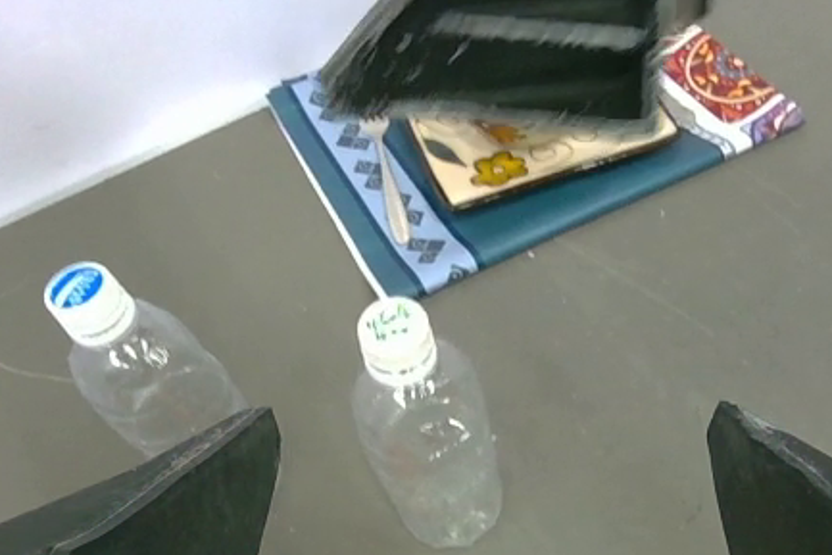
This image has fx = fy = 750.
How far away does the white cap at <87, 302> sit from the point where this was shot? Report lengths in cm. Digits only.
32.5
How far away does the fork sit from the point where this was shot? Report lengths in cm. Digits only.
62.5
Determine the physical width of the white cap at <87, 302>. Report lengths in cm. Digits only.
3.8
